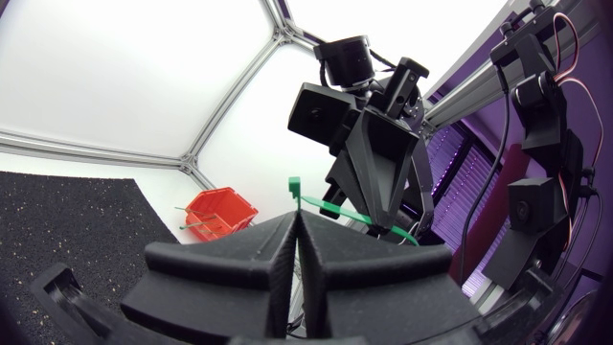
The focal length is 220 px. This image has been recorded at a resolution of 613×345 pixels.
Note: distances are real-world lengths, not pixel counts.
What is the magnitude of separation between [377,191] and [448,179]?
2733mm

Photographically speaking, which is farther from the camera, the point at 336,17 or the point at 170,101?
the point at 170,101

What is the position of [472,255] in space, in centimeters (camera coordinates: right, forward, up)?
(179.1, 150.6, -101.3)

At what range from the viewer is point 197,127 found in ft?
2.86

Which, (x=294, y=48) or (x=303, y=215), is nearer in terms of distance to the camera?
(x=303, y=215)

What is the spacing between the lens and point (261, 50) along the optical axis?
2.898ft

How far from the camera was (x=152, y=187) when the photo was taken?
599 mm

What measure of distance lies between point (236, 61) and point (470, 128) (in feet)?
8.85

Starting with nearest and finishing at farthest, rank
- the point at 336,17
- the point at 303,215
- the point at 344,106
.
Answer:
1. the point at 303,215
2. the point at 344,106
3. the point at 336,17

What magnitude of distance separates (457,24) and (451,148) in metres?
2.56

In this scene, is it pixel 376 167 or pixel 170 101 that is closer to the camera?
pixel 376 167

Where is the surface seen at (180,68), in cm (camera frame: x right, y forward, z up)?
(-38.5, 60.0, 28.9)

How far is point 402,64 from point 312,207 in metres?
0.72

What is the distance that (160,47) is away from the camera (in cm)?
47.9

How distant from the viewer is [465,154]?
2109 millimetres

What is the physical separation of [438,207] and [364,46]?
8.817ft

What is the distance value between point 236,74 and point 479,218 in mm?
2728

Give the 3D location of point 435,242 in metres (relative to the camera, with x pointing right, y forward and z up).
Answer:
(1.223, 1.537, -0.769)

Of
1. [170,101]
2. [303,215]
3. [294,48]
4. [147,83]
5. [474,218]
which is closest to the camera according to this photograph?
[303,215]

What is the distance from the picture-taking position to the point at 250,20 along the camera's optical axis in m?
0.70

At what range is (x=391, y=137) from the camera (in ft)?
0.49

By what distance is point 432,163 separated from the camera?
7.656ft

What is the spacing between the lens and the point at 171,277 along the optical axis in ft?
0.12
